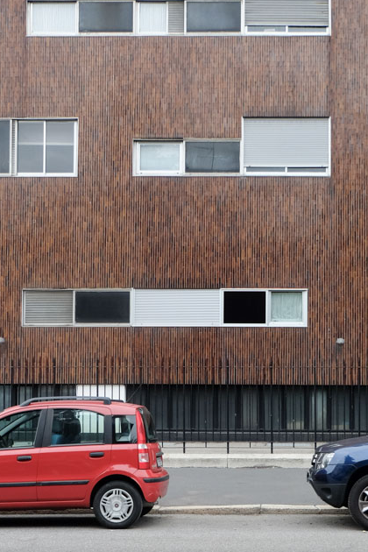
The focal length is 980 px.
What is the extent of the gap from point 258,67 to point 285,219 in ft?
11.6

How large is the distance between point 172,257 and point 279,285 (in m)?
2.48

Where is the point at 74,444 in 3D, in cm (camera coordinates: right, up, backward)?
(-132, -203, -1189)

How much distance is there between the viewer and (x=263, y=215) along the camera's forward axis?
22.1m

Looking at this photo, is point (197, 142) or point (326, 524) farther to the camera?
point (197, 142)

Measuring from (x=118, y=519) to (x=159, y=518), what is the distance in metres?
1.20

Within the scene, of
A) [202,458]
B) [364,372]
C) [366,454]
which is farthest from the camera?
[364,372]

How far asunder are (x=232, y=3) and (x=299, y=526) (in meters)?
14.1

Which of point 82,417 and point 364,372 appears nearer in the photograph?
point 82,417

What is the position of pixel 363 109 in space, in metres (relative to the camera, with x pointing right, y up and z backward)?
(4.05, 3.78, -22.13)

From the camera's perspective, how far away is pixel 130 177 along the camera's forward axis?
881 inches

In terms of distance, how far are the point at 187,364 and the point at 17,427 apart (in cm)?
1017

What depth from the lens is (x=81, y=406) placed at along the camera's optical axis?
474 inches

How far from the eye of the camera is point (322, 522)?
40.2 feet

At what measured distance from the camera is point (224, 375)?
2187 cm

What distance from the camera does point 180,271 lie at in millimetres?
22124

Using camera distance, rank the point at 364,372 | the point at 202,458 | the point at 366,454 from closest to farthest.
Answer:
the point at 366,454, the point at 202,458, the point at 364,372

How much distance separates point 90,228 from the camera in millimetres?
22368

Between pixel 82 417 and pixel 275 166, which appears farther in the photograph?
pixel 275 166

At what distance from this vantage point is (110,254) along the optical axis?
2231cm

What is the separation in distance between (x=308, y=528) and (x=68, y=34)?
47.9 ft

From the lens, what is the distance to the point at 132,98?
22.5 m

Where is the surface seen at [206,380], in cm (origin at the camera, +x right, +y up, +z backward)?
(50, -233, -2191)
